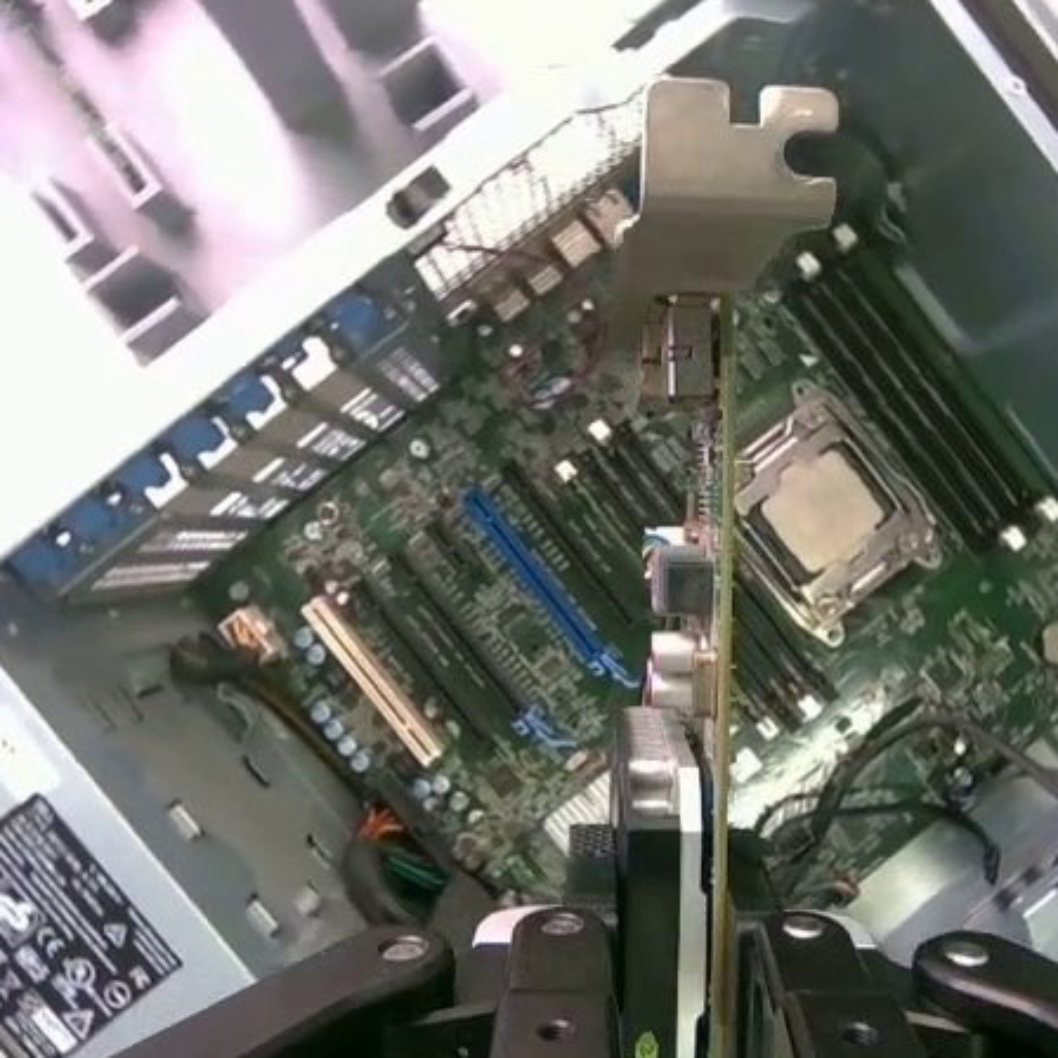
Locate the motherboard seen at <447, 603> first; is the processor socket on its left or right side in the image?
Right
Is the processor socket under 40 mm across?
No
